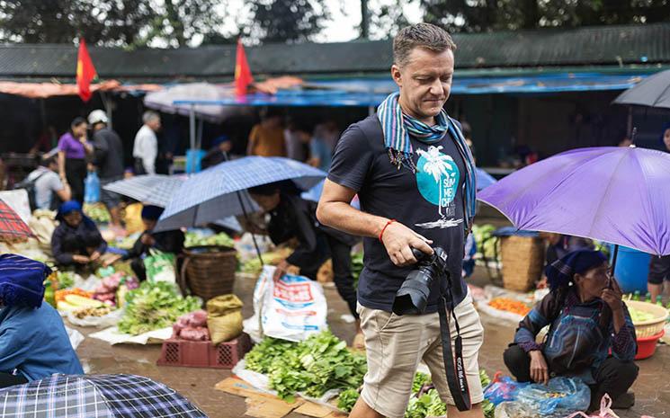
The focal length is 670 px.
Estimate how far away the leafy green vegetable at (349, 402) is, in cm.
437.5
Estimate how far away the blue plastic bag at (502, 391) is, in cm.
420.7
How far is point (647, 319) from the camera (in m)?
5.152
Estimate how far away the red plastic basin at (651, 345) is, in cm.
527.3
